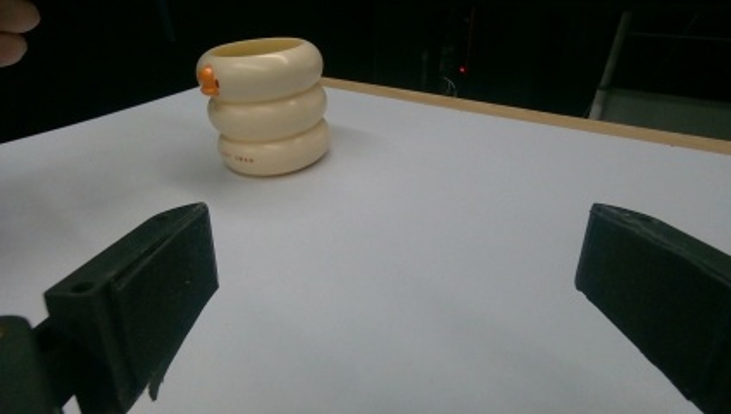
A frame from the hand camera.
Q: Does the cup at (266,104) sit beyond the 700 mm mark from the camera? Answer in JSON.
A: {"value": false}
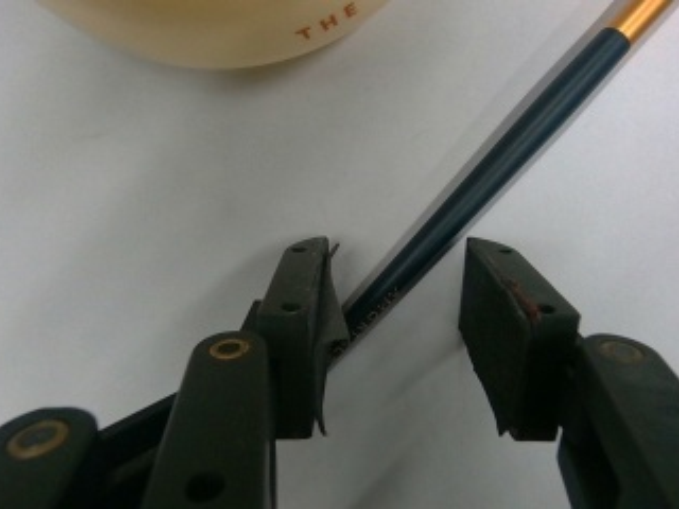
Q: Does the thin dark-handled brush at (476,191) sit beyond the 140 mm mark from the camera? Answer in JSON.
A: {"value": false}
